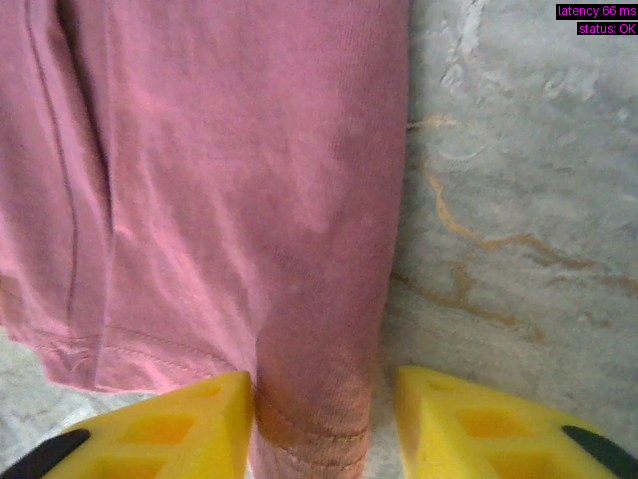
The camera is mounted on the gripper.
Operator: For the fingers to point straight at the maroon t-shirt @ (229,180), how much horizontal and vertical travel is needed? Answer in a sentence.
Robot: You point straight at the maroon t-shirt @ (229,180) after moving 2.4 centimeters to the left and 4.3 centimeters up.
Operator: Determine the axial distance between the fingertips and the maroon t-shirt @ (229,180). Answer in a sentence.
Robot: Projected onto the approach axis, the distance from the fingertips to the maroon t-shirt @ (229,180) comes to 2.8 centimeters.
